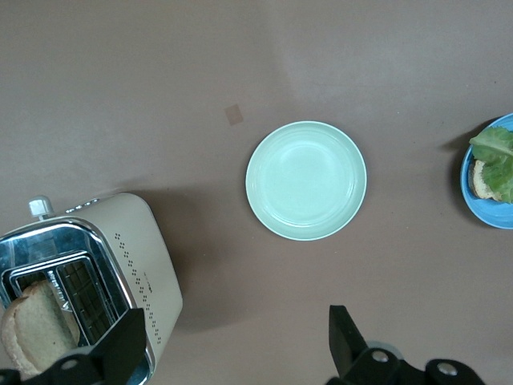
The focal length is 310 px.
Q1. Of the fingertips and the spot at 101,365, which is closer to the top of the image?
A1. the fingertips

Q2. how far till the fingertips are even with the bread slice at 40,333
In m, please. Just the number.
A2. 0.190

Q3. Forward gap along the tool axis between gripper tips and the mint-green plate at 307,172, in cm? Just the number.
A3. 36.8

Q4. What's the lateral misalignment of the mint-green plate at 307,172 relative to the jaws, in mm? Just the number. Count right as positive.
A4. 91

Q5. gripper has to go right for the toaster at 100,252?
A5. no

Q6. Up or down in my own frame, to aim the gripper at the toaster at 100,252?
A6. down

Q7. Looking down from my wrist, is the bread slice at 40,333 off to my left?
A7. yes

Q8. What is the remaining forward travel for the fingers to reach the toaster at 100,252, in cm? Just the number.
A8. 20.1

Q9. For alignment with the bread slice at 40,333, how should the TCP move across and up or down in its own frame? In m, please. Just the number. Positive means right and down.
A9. -0.249, 0.117

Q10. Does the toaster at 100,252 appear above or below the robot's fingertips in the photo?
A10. above

